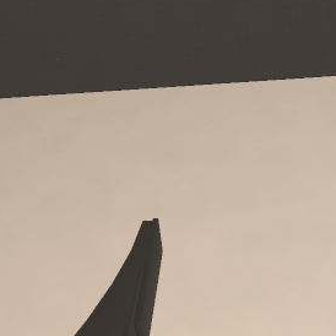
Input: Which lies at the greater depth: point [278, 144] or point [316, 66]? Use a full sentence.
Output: In this photo, of point [278, 144] and point [316, 66], the more distant one is point [278, 144].
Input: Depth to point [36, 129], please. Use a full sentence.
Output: In camera coordinates, point [36, 129] has a depth of 0.942 metres.
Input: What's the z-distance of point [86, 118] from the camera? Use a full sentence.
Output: The distance from the camera to point [86, 118] is 0.942 metres.
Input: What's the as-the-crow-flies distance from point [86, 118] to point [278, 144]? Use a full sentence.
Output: A straight line from point [86, 118] to point [278, 144] would be 0.302 metres long.
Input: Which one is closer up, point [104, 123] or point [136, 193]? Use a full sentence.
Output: Checking point [104, 123] against point [136, 193], the one with less depth is point [136, 193].
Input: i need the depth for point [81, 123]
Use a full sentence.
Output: Point [81, 123] has a depth from the camera of 0.935 metres.
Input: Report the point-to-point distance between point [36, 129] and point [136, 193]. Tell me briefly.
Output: Straight-line distance, point [36, 129] to point [136, 193]: 0.230 metres.
